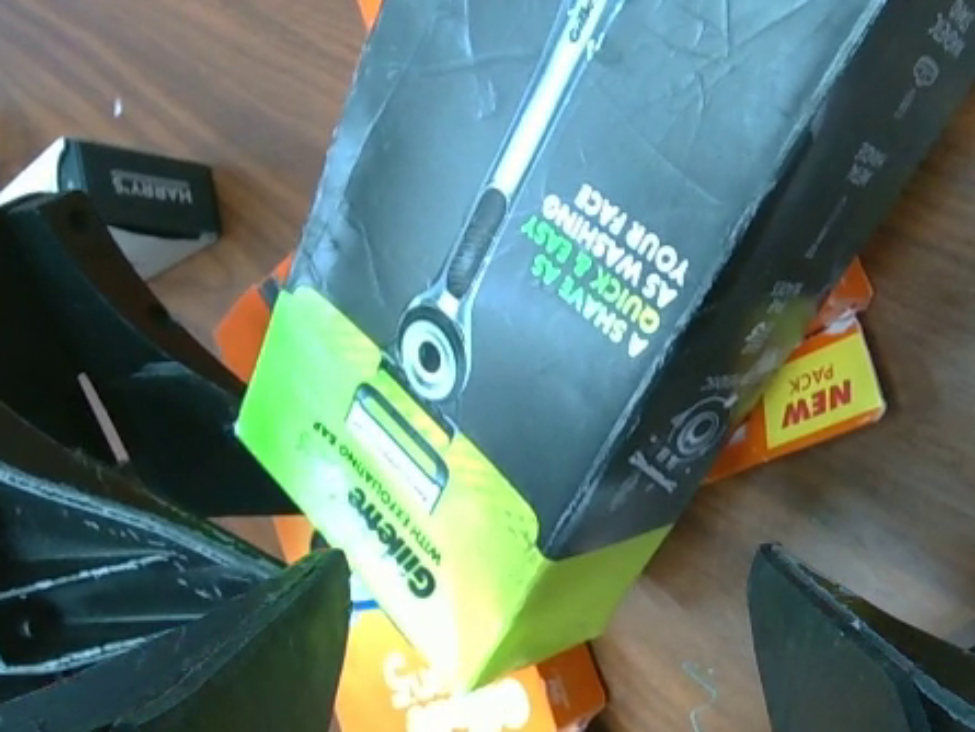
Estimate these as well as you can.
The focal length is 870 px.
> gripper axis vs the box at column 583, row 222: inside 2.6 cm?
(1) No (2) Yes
1
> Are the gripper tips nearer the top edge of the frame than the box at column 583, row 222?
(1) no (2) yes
1
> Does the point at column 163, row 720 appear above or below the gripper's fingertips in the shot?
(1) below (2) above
1
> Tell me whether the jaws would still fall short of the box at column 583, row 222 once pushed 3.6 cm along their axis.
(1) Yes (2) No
1
